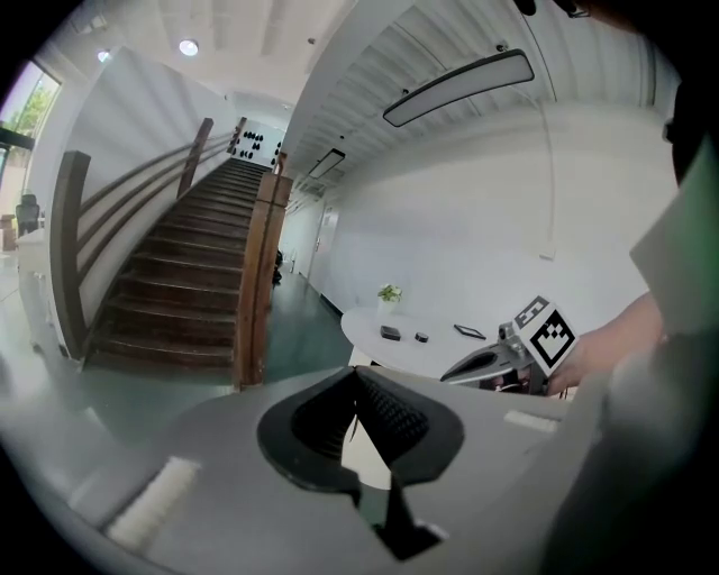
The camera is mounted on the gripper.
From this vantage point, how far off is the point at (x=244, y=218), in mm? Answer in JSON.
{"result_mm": 2010}

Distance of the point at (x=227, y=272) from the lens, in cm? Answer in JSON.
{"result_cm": 137.1}

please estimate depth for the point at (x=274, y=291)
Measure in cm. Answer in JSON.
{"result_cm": 297.9}

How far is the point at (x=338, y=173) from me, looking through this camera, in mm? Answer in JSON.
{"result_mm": 3245}

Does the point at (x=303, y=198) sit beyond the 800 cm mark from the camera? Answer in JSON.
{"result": false}

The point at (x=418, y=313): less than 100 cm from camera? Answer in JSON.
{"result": false}

